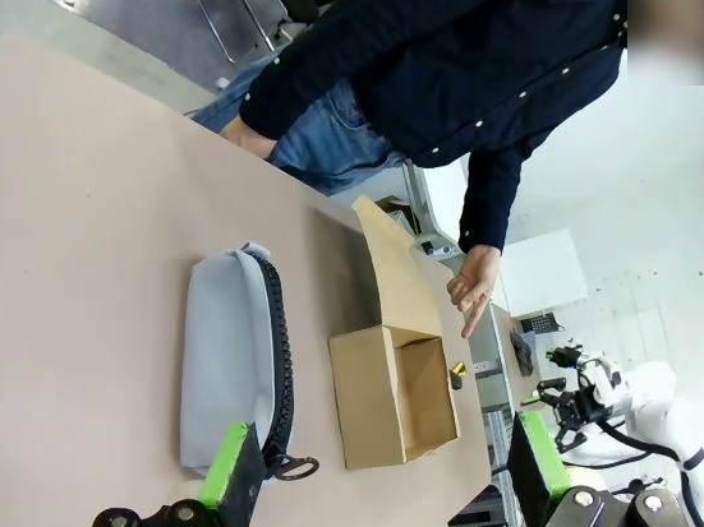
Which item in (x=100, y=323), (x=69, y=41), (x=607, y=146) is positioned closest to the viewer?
(x=100, y=323)

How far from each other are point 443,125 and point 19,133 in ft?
2.020

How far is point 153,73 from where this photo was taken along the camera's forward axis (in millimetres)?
1641

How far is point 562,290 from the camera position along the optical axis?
89.47 inches

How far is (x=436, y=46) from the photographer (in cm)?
63.0

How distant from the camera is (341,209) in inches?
30.83

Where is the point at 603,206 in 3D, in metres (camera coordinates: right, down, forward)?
(1.980, -0.472, 3.264)

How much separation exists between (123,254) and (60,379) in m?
0.129

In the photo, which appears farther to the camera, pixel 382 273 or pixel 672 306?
pixel 672 306

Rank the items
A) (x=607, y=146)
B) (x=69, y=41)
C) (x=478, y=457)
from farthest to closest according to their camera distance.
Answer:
(x=607, y=146) → (x=69, y=41) → (x=478, y=457)

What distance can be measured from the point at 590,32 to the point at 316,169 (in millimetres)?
533

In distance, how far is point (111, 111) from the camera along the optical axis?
405 millimetres

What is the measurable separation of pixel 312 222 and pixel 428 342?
299 millimetres

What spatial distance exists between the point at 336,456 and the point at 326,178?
0.519 m

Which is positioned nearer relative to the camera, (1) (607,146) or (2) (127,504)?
(2) (127,504)

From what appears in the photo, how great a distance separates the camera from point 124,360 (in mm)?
349

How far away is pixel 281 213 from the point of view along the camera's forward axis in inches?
24.51

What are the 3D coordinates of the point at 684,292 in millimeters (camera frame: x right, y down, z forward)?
(2471, 187, 2818)

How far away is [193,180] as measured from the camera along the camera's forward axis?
1.603 ft

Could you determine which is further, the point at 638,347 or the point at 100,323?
the point at 638,347

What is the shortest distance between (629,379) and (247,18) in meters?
2.592

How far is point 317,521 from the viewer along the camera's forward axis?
0.489m

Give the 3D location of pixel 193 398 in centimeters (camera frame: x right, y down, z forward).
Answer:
(-13.7, 11.6, 37.2)
